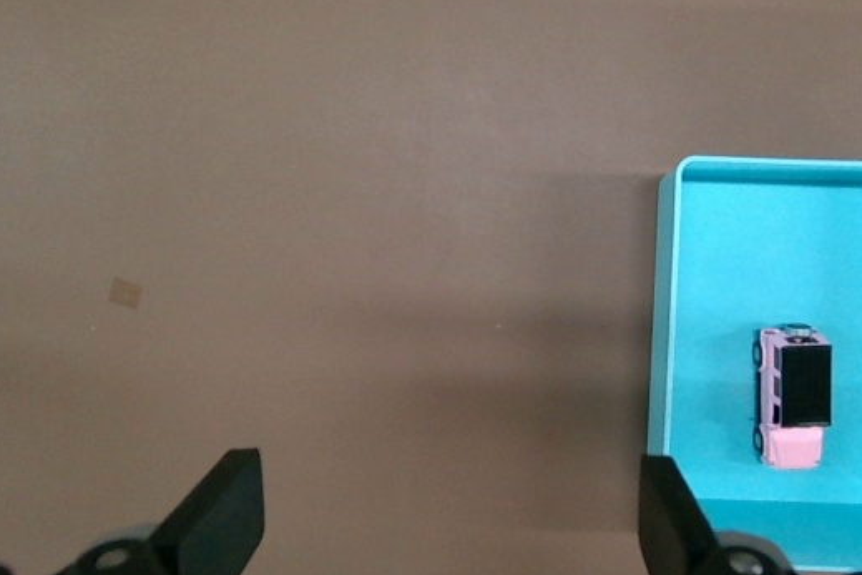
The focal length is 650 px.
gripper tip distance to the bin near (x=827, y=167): 41.5 cm.
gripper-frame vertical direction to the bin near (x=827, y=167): Up.
